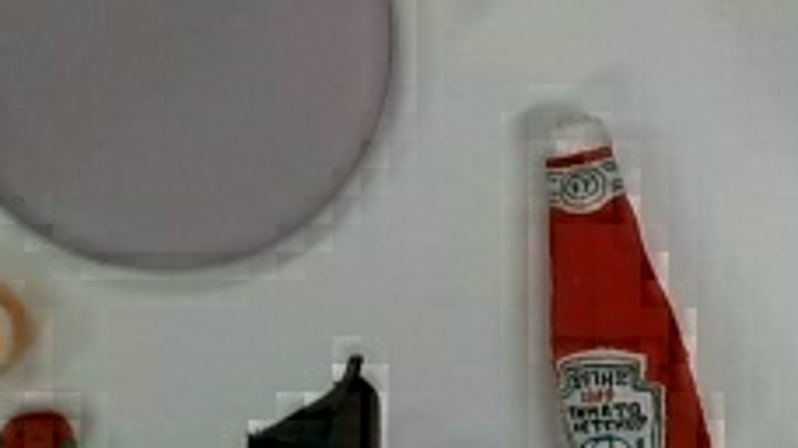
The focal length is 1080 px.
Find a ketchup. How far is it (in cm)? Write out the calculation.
Pixel: (621, 362)
Edge pixels: (553, 342), (668, 312)
Size in pixels = sqrt((668 - 553)**2 + (342 - 312)**2) = 119 px
Real size ~ 5.9 cm
Depth = focal length * real size / size in pixels = 1080 * 5.9 / 119 = 53.5 cm
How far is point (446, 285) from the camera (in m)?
0.571
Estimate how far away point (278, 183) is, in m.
0.531
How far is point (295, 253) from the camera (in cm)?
56.4
